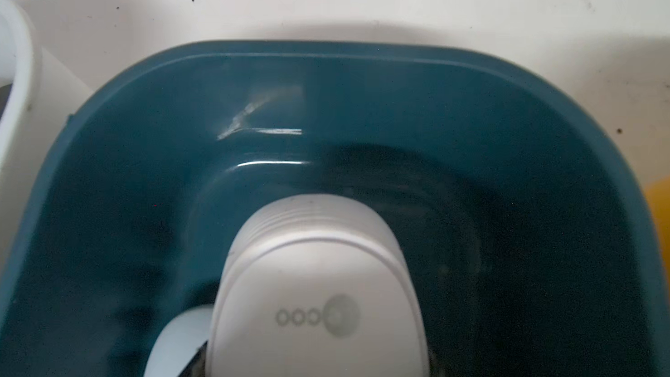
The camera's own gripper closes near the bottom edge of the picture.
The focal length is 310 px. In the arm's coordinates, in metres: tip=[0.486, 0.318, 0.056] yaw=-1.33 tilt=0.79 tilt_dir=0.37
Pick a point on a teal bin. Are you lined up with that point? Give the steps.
Teal bin: at (292, 142)
Going straight down, the gripper lands at: (320, 356)
Error right in the image ≈ -0.014 m
Error up in the image ≈ 0.074 m
Image right, in the arm's axes = (cos(yaw), sin(yaw)) = (cos(-1.33), sin(-1.33)) = (0.238, -0.971)
Image up, in the arm's axes = (-sin(yaw), cos(yaw)) = (0.971, 0.238)
Move = error right × image right + error up × image up = -0.014 × (0.238, -0.971) + 0.074 × (0.971, 0.238) = (0.069, 0.031) m
New position = tip + move = (0.486, 0.318) + (0.069, 0.031) = (0.555, 0.349) m
Distance to move = √(0.069² + 0.031²) = 0.076 m
Lined up (within 0.02 m)? 0.076 ≥ 0.02, so no
